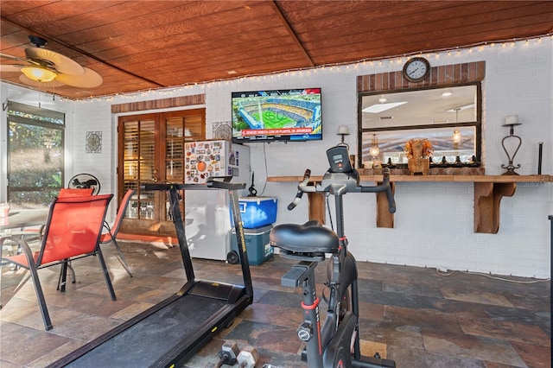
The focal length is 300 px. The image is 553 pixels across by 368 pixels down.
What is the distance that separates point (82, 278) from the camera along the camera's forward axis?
342 cm

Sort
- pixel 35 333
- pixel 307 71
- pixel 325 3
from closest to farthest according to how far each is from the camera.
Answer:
pixel 35 333, pixel 325 3, pixel 307 71

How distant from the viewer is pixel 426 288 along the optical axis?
312 centimetres

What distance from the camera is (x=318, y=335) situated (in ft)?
4.17

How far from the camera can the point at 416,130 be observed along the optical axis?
397cm

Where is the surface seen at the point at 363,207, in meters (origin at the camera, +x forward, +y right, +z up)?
(4.16, 1.22, -0.33)

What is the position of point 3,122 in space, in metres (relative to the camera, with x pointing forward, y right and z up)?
(4.90, -4.52, 1.02)

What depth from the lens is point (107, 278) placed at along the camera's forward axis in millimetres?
2799

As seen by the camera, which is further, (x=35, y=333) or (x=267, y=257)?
(x=267, y=257)

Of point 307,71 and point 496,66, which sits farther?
point 307,71

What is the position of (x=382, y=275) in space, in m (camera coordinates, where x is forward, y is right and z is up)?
(3.54, 1.27, -1.09)

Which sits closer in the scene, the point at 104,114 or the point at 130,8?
the point at 130,8

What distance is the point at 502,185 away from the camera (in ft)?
11.1

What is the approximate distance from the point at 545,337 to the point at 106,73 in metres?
5.95

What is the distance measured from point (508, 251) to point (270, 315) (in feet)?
10.0

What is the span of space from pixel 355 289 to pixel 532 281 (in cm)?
287

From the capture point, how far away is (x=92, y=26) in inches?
126

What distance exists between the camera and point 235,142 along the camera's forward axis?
4512mm

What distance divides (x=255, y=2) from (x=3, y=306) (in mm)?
3593

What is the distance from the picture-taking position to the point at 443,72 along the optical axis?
149 inches

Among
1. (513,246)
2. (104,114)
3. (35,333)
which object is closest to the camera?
(35,333)

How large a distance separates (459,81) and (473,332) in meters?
2.97

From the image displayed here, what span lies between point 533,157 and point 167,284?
4419 mm
